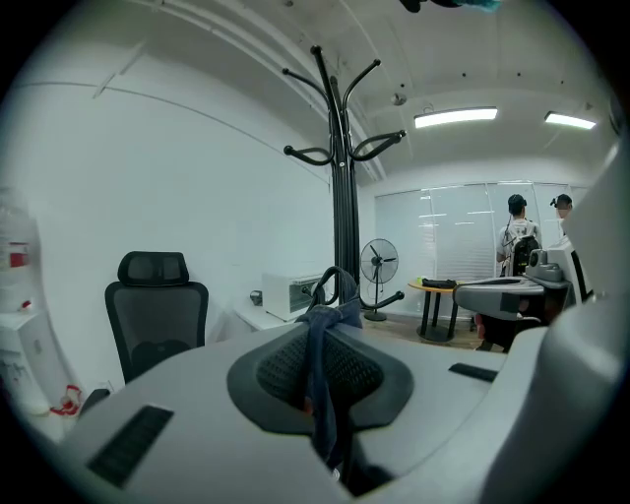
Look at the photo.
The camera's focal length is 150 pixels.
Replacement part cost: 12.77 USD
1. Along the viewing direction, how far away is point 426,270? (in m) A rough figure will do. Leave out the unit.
2.4
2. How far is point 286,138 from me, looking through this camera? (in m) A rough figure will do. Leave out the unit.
1.4
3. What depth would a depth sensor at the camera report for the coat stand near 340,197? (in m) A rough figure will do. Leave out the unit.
0.3
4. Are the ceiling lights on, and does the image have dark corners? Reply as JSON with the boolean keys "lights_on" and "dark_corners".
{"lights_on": true, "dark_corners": true}
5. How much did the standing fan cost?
Can't tell from the photo
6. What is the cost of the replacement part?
The replacement part costs 12.77 USD.
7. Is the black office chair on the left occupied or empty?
Empty
